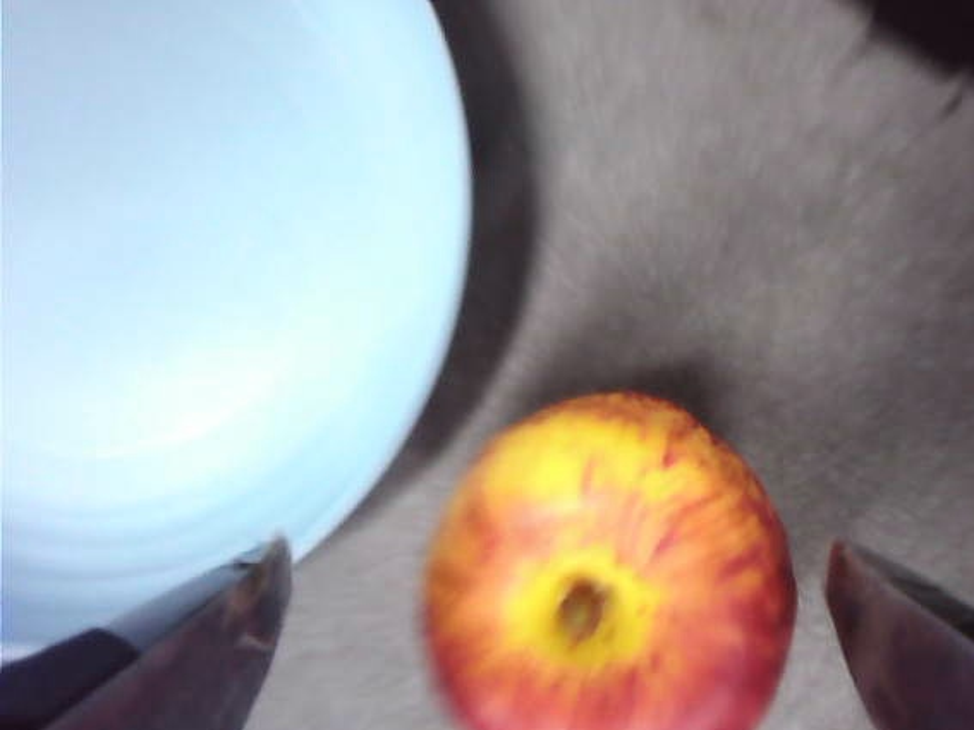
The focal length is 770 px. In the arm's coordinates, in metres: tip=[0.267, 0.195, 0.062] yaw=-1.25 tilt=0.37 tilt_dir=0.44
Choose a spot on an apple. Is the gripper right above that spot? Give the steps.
Apple: at (610, 593)
Spot straight below the gripper: (562, 559)
Gap right in the image ≈ 0.008 m
Gap up in the image ≈ -0.005 m
Image right, in the arm's axes = (cos(yaw), sin(yaw)) = (cos(-1.25), sin(-1.25)) = (0.315, -0.949)
Image up, in the arm's axes = (-sin(yaw), cos(yaw)) = (0.949, 0.315)
Move = gap right × image right + gap up × image up = 0.008 × (0.315, -0.949) + (-0.005) × (0.949, 0.315) = (-0.002, -0.009) m
Goal = tip + move = (0.267, 0.195) + (-0.002, -0.009) = (0.265, 0.186) m
Distance to move = √((-0.002)² + (-0.009)²) = 0.009 m
Lined up (within 0.02 m)? 0.009 < 0.02, so yes
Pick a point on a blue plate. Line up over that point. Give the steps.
Blue plate: at (191, 292)
Spot straight below the gripper: (562, 559)
Gap right in the image ≈ -0.093 m
Gap up in the image ≈ 0.053 m
Image right, in the arm's axes = (cos(yaw), sin(yaw)) = (cos(-1.25), sin(-1.25)) = (0.315, -0.949)
Image up, in the arm's axes = (-sin(yaw), cos(yaw)) = (0.949, 0.315)
Move = gap right × image right + gap up × image up = -0.093 × (0.315, -0.949) + 0.053 × (0.949, 0.315) = (0.021, 0.105) m
Goal = tip + move = (0.267, 0.195) + (0.021, 0.105) = (0.288, 0.300) m
Distance to move = √(0.021² + 0.105²) = 0.107 m
Already lined up (within 0.02 m)? 0.107 ≥ 0.02, so no
